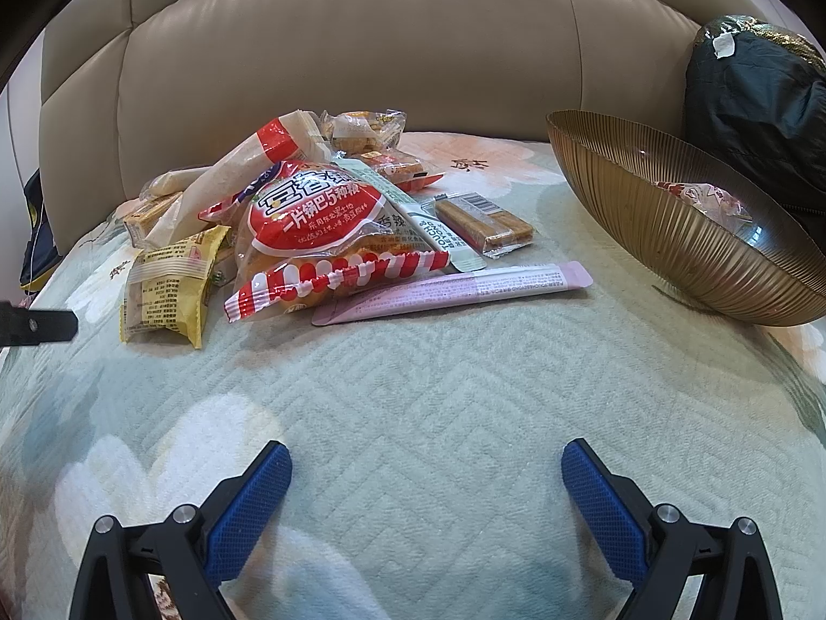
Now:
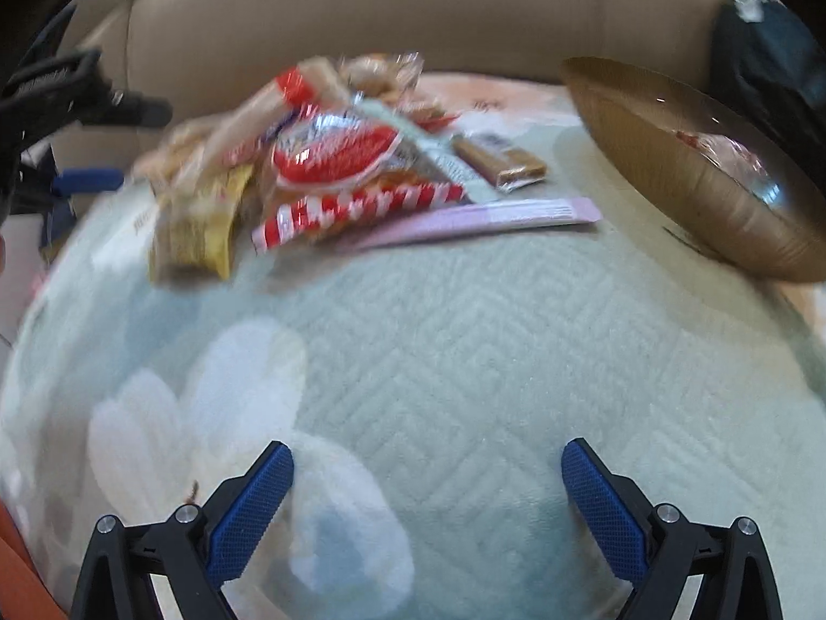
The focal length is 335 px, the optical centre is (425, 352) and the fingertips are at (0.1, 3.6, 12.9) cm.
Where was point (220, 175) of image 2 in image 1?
[195, 232]
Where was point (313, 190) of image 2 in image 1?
[291, 256]
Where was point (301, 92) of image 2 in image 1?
[281, 147]
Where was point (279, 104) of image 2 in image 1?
[258, 159]
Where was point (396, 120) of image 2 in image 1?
[378, 181]
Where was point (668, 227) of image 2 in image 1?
[658, 285]
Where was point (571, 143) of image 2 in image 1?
[555, 202]
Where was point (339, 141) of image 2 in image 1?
[319, 203]
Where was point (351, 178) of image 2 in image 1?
[331, 244]
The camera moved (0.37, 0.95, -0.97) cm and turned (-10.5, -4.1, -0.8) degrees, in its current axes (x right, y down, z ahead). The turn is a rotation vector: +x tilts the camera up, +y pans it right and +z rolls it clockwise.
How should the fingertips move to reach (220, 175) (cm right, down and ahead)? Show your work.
Match in image 1: (195, 232)
Lens distortion: too large to triangulate
Depth by eye: about 15.3 cm
Right of the camera: about -12.4 cm
Down from the camera: about -10.7 cm
Offset = (right, down, depth) - fingertips = (-12.4, -10.7, 15.3) - (0.1, 3.6, 12.9) = (-12.5, -14.3, 2.4) cm
Is that point where the fingertips would close? no
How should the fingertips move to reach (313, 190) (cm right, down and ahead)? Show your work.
Match in image 1: (291, 256)
Lens distortion: too large to triangulate
Depth by eye: about 14.6 cm
Right of the camera: about -5.6 cm
Down from the camera: about -8.1 cm
Offset = (right, down, depth) - fingertips = (-5.6, -8.1, 14.6) - (0.1, 3.6, 12.9) = (-5.7, -11.7, 1.7) cm
Is that point where the fingertips would close? no
